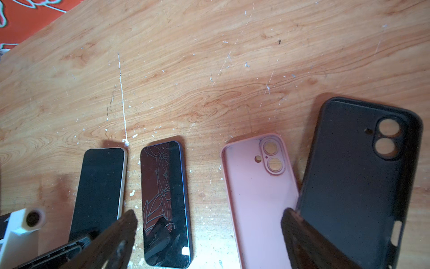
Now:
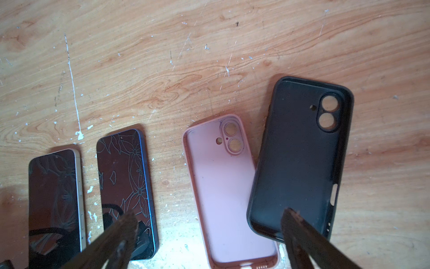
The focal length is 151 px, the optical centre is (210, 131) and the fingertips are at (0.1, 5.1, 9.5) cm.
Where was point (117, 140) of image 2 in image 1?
[159, 150]
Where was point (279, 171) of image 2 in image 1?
[327, 198]
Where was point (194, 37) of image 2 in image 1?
[234, 56]
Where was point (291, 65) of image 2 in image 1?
[341, 84]
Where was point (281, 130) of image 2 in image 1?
[329, 153]
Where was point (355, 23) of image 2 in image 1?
[422, 39]
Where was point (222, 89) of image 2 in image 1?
[262, 107]
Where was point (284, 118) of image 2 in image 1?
[333, 141]
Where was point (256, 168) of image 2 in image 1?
[300, 192]
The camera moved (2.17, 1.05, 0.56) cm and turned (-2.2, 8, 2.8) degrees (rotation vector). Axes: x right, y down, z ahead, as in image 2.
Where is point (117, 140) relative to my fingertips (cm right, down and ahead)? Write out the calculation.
Same point in image 1: (159, 150)
Lens distortion: small
Without the rotation = (159, 150) rotated by (2.2, -8, -2.8) degrees = (135, 148)
Shift in x = 135 − 117 = 18 px
Pixels from centre = 135 − 210 = -75 px
Depth = (focal length × move right − pixels from centre × move ahead) ÷ shift = (151 × 2.17 − (-75) × 0.56) ÷ 18 = (327.67 − (-42)) ÷ 18 = 369.67 ÷ 18 = 20.5 cm
Right of the camera = (x − centre x) × depth ÷ focal length = (117 − 210) × 20.5 ÷ 151 = -12.6 cm
Down from the camera = (y − centre y) × depth ÷ focal length = (140 − 131) × 20.5 ÷ 151 = 1.2 cm
Offset = (right, down, depth) − fingertips = (-12.6, 1.2, 20.5) − (0.1, 5.1, 9.5) = (-12.7, -3.9, 11.0) cm
Between the fingers? no
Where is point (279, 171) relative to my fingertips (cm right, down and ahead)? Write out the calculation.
Same point in image 1: (327, 198)
Lens distortion: small
Without the rotation = (327, 198) rotated by (2.2, -8, -2.8) degrees = (298, 181)
Shift in x = 298 − 279 = 19 px
Pixels from centre = 298 − 210 = 88 px
Depth = (focal length × move right − pixels from centre × move ahead) ÷ shift = (151 × 2.17 − 88 × 0.56) ÷ 19 = (327.67 − 49.28) ÷ 19 = 278.39 ÷ 19 = 14.7 cm
Right of the camera ≈ 6.8 cm
Down from the camera ≈ 3.6 cm
Offset = (right, down, depth) − fingertips = (6.8, 3.6, 14.7) − (0.1, 5.1, 9.5) = (6.7, -1.5, 5.2) cm
Between the fingers? no
